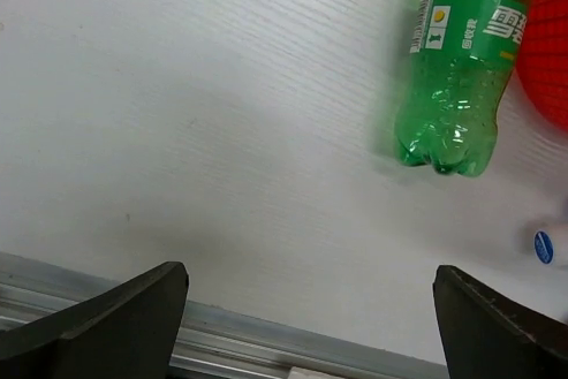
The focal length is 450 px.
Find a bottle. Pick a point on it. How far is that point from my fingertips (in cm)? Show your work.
Where the fingertips would meet: at (307, 274), depth: about 14.9 cm
Bottle: at (472, 12), depth: about 23.3 cm
Ahead = object depth - fingertip depth = 23.3 - 14.9 = 8.4 cm
Right of the fingertips: about 8.2 cm
Down from the fingertips: about -12.6 cm
Straight-line distance = sqrt(ahead^2 + right^2 + down^2) = sqrt(8.4^2 + 8.2^2 + (-12.6)^2) = 17.2 cm
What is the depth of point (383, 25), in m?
0.28
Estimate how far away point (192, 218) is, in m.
0.29
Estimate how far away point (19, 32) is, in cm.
24.1
